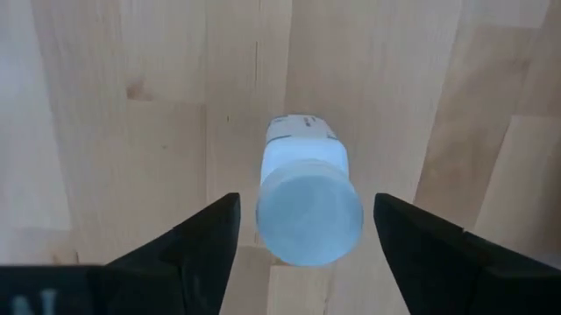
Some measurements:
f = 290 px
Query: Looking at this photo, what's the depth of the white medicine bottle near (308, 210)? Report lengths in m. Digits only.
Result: 0.101
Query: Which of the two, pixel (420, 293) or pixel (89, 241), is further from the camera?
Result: pixel (89, 241)
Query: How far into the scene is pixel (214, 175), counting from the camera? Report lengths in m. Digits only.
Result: 0.188
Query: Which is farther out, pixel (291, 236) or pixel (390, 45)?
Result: pixel (390, 45)
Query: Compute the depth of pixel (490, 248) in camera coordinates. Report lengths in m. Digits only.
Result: 0.064
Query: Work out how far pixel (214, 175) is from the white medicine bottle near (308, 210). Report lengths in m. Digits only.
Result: 0.102
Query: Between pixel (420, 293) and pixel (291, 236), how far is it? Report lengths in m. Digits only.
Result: 0.044
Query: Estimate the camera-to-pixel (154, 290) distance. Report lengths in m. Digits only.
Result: 0.046
